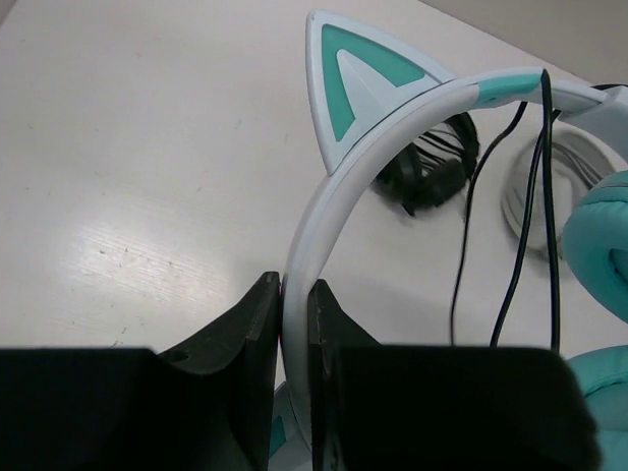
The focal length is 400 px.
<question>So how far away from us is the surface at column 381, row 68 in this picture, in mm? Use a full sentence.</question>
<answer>The surface at column 381, row 68 lies at roughly 130 mm from the camera.</answer>
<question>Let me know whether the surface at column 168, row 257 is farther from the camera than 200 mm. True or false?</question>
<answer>true</answer>
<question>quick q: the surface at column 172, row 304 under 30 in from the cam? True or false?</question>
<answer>true</answer>
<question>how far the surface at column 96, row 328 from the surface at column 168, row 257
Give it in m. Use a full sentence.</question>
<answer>The segment joining the surface at column 96, row 328 and the surface at column 168, row 257 has a length of 0.107 m.</answer>
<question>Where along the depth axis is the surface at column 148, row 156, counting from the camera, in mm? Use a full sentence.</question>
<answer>From the lens, the surface at column 148, row 156 is about 483 mm away.</answer>
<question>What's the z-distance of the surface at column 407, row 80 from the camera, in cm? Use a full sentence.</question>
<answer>Measured from the camera, the surface at column 407, row 80 is 13.1 cm away.</answer>
